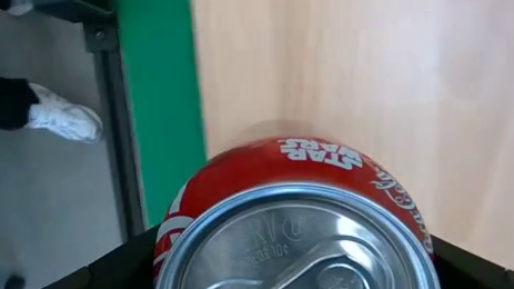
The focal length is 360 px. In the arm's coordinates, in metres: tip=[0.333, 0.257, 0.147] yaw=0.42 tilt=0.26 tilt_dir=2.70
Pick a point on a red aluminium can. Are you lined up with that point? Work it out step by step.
Red aluminium can: pixel (298, 267)
Going straight down, the gripper lands at: (283, 239)
Error right in the image ≈ 0.006 m
Error up in the image ≈ 0.008 m (as if seen from straight overhead; perspective puts the point's pixel below the landing spot)
Image right, in the arm's axes = (cos(yaw), sin(yaw)) = (cos(0.42), sin(0.42)) = (0.913, 0.408)
Image up, in the arm's axes = (-sin(yaw), cos(yaw)) = (-0.408, 0.913)
Move = error right * image right + error up * image up = 0.006 * (0.913, 0.408) + 0.008 * (-0.408, 0.913) = (0.002, 0.010) m
Target = tip + move = (0.333, 0.257) + (0.002, 0.010) = (0.335, 0.267) m
Distance to move = sqrt(0.002^2 + 0.010^2) = 0.010 m
Lined up (within 0.02 m)? 0.010 < 0.02, so yes
